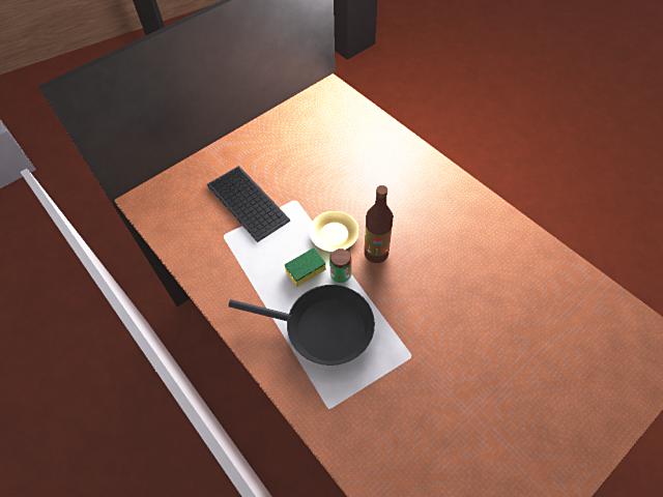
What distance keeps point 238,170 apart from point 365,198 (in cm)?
44.4

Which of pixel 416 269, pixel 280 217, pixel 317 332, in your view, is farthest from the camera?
pixel 280 217

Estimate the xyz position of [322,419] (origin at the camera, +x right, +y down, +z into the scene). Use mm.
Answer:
(-22, 435, 1282)

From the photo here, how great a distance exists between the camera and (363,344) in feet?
4.500

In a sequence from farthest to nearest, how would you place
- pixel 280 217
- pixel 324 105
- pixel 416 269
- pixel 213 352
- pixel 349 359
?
pixel 213 352 → pixel 324 105 → pixel 280 217 → pixel 416 269 → pixel 349 359

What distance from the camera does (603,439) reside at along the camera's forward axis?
1.239 m

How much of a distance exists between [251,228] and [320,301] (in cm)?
33.8

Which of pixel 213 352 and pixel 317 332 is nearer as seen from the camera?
pixel 317 332

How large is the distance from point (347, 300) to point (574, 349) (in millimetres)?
628

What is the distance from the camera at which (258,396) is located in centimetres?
211.2

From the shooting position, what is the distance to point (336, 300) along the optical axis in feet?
4.792

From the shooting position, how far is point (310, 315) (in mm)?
1438

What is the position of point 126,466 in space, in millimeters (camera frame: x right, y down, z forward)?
(-799, 851, 1974)

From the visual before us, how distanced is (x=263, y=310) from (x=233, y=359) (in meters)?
0.902

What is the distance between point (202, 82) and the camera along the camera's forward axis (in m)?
1.623

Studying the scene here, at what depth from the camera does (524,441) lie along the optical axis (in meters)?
1.241

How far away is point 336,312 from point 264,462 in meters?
0.882

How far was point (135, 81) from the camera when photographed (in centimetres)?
146.3

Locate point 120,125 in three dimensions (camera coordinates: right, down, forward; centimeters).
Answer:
(-63.6, -37.0, 152.6)

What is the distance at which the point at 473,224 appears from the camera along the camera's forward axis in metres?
1.600

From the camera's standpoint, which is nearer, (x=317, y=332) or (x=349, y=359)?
(x=349, y=359)

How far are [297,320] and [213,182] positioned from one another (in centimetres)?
58.9

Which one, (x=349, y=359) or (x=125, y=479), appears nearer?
(x=349, y=359)
